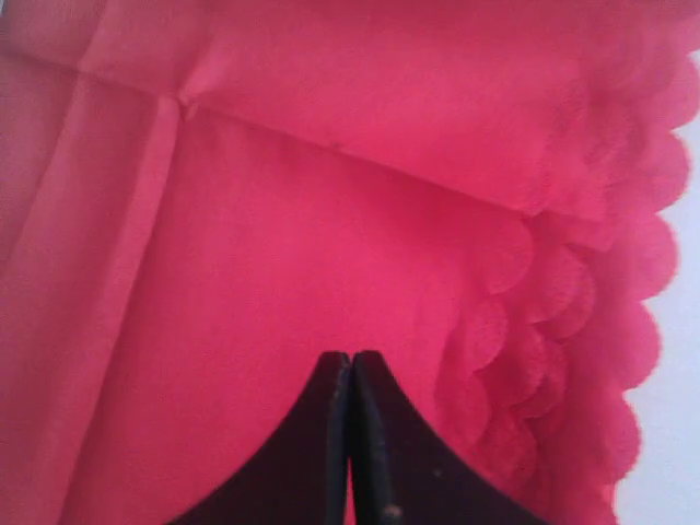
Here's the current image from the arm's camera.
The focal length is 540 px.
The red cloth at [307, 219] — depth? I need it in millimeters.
252 mm.
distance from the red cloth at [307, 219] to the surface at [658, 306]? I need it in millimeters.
157 mm.
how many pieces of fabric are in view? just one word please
one
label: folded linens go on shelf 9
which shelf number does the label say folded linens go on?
shelf 9
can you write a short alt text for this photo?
a folded red cloth with scalloped edges lies on a pale surface, with a dark gripper at the bottom.
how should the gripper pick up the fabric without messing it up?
pinch the folded layers together gently and lift slowly so it doesn't come unfolded.
